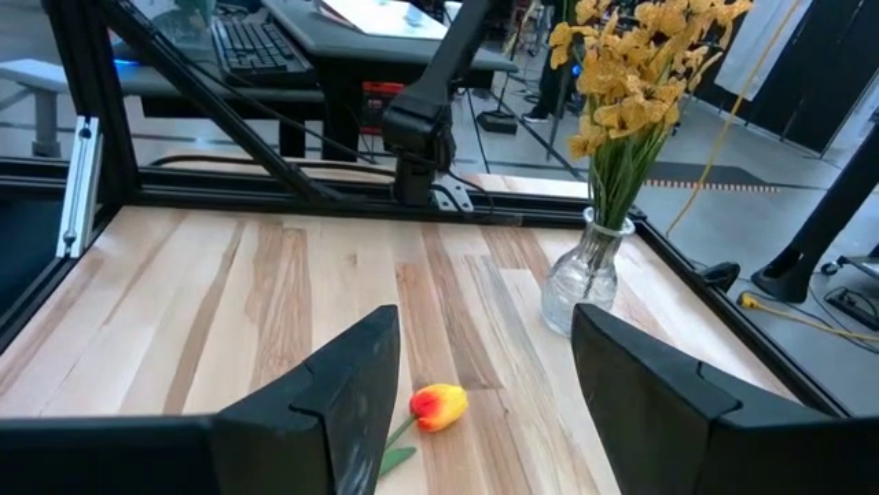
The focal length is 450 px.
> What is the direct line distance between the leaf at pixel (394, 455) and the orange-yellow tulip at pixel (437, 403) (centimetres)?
approx. 5.0 cm
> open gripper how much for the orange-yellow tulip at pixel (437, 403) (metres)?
approx. 0.045 m
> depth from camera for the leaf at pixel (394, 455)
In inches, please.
approx. 13.2 in
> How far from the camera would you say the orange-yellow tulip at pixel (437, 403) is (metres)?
approx. 0.351 m
